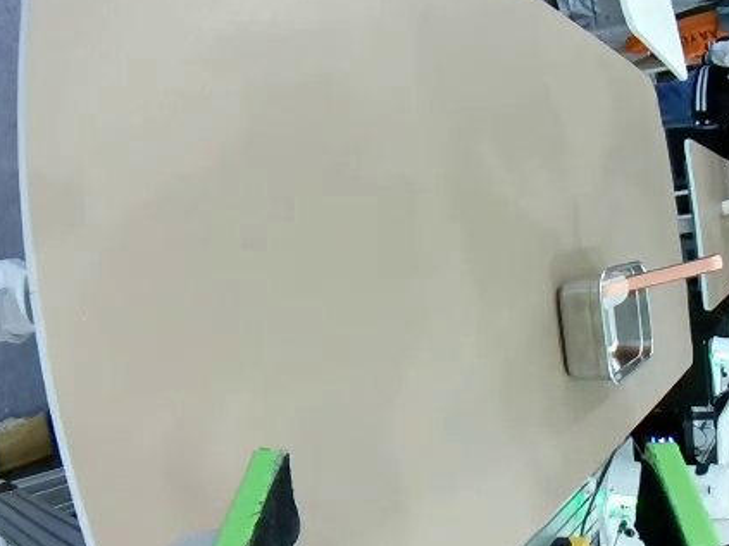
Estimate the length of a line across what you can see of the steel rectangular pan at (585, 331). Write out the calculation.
Actual span ≈ 11.3 cm
Opposite edges: (600, 274), (611, 380)
Apparent span = √((611 − 600)² + (380 − 274)²) = 107 px
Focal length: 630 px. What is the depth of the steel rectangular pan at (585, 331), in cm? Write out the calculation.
Depth = focal length × actual span / apparent span = 630 × 11.3 / 107 = 66.5 cm
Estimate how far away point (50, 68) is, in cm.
23.7
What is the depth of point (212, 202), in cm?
31.9
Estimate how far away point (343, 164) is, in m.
0.41
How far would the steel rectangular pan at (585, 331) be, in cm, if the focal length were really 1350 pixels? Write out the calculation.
Depth = focal length × actual span / apparent span = 1350 × 11.3 / 107 = 142.6 cm
